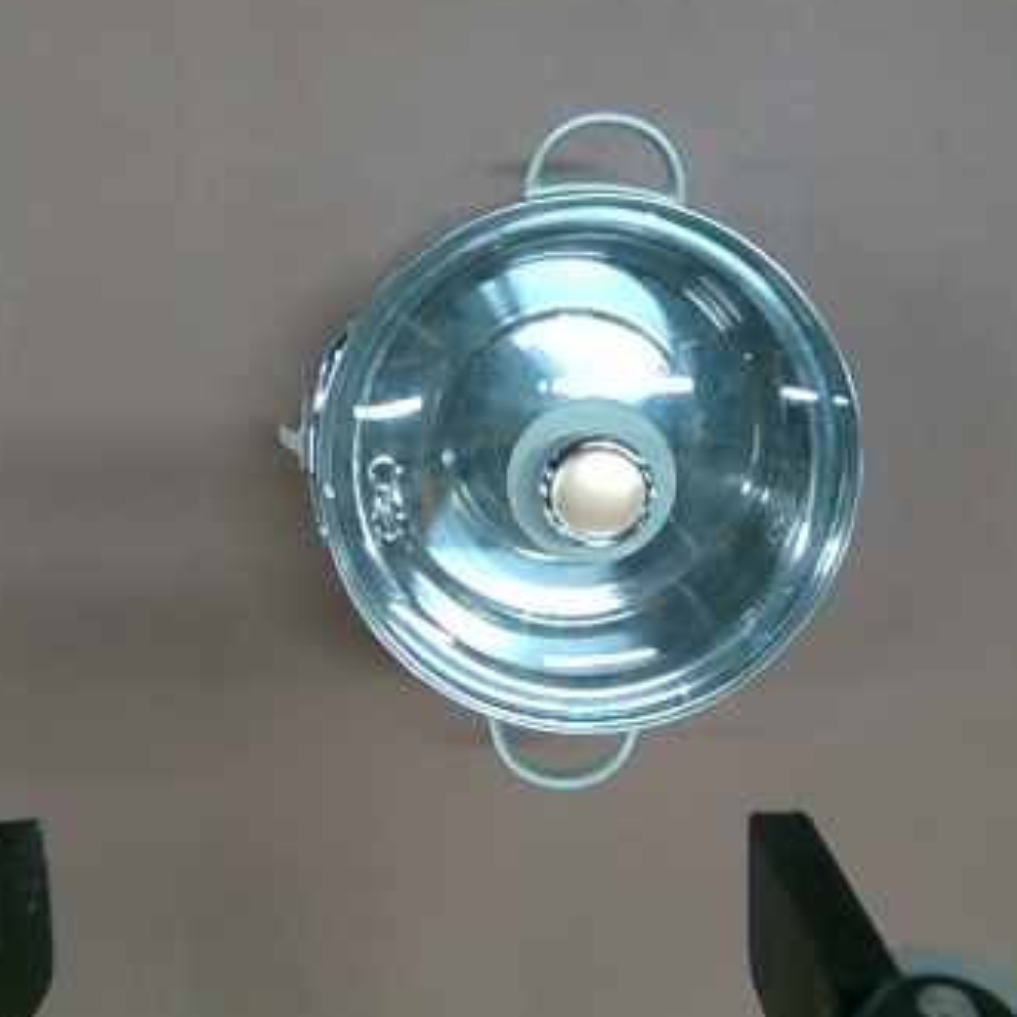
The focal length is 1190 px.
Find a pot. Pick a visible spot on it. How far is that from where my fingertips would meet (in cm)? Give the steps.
Where the fingertips would meet: at (399, 837), depth ≈ 16.4 cm
Pot: at (576, 443), depth ≈ 47.7 cm
Forward = object depth − fingertip depth = 47.7 − 16.4 = 31.3 cm
Right of the fingertips ≈ 5.0 cm
Down from the fingertips ≈ -4.4 cm
Straight-line distance = √(forward² + right² + down²) = √(31.3² + 5.0² + (-4.4)²) = 32.0 cm
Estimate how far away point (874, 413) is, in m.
0.654
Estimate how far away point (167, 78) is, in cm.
63.6
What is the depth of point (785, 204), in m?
0.642
